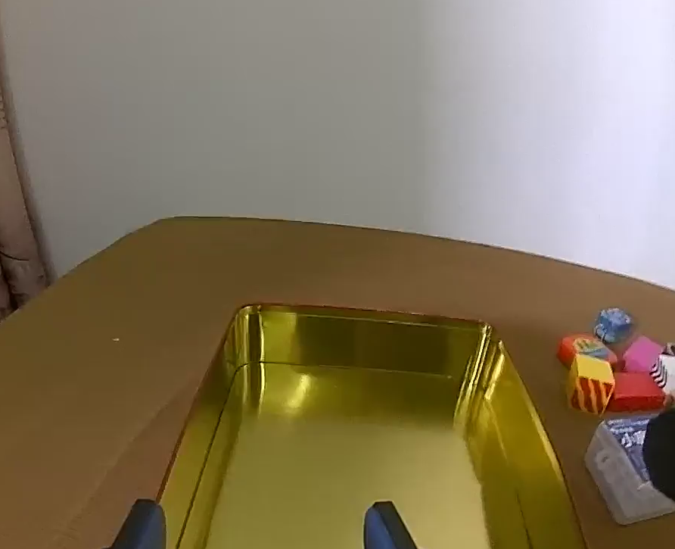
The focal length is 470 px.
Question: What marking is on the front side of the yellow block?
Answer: Red stripes

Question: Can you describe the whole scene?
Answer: A shiny gold, open rectangular container sits empty on a brown surface in front of a pale wall. To its right is a cluster of small colourful objects, some of them patterned, with a translucent plastic box nearby. Two dark gripper tips show at the bottom edge, and part of a curtain-like fabric hangs at the far left.

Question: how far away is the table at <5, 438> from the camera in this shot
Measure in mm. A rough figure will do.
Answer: 254

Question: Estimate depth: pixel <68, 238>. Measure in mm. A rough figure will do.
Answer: 777

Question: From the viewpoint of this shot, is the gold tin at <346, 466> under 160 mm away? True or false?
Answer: false

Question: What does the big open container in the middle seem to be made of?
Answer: Shiny metal

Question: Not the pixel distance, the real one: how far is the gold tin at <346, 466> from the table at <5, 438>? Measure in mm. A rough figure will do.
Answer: 244

